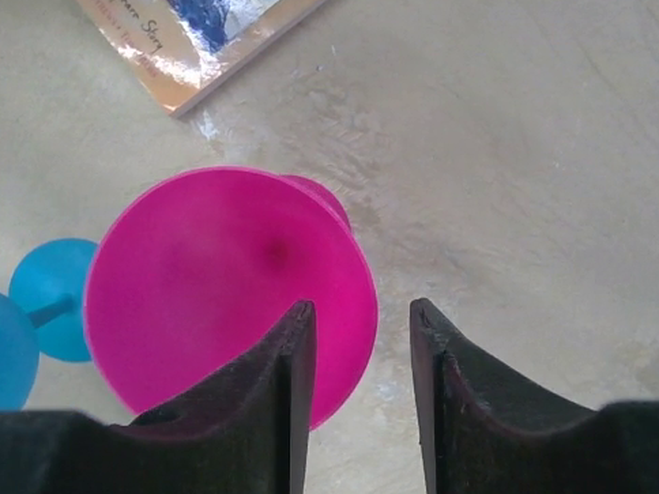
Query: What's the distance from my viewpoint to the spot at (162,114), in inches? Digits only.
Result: 12.2
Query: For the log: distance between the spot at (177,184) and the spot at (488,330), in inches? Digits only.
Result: 9.0
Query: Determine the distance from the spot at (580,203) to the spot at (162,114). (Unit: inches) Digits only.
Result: 9.8
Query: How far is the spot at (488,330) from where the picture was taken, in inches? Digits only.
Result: 12.6
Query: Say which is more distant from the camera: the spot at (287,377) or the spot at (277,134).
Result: spot at (277,134)
